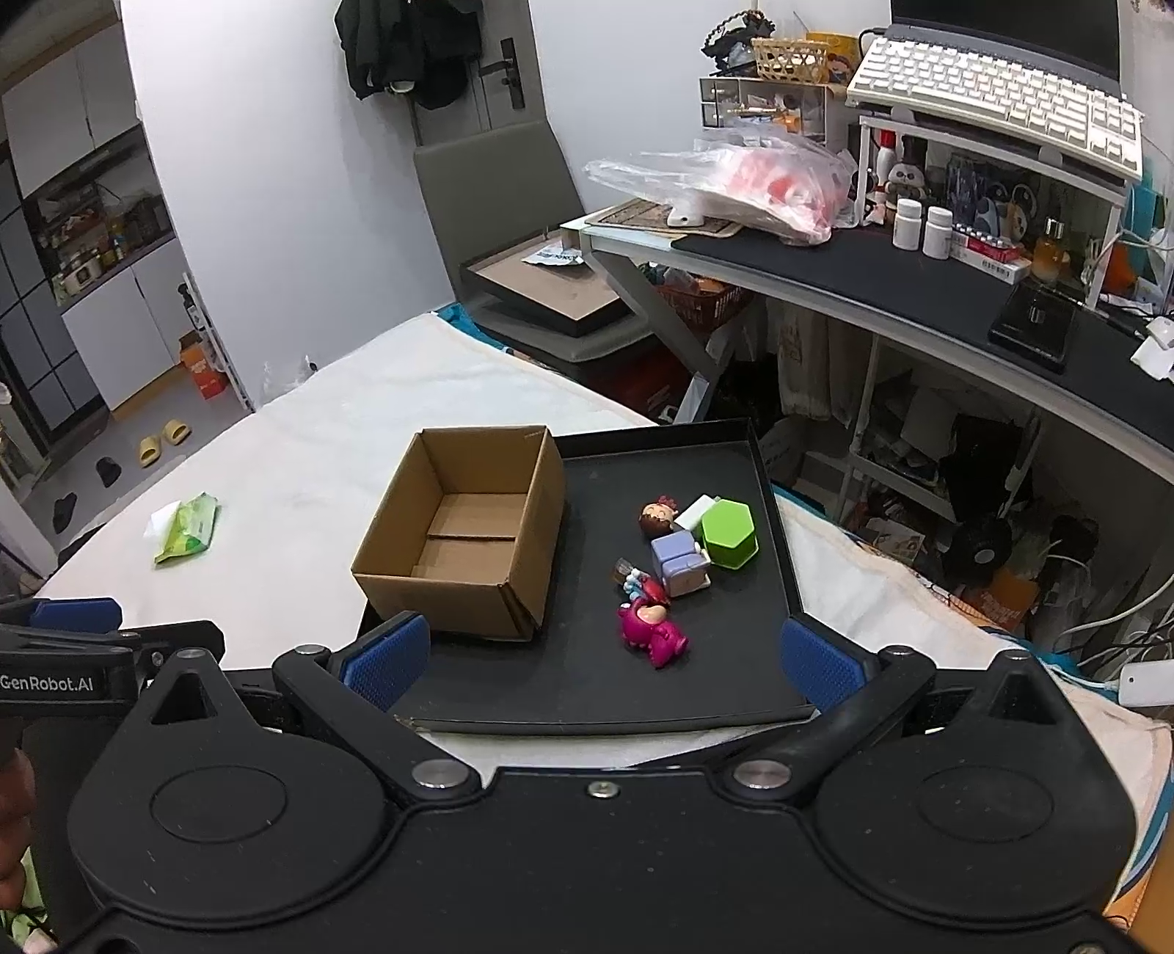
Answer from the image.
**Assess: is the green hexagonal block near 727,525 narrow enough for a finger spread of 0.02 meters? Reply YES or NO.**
NO

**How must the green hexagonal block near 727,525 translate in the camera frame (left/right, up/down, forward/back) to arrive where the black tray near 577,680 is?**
0.135 meters left, 0.132 meters down, 0.036 meters back

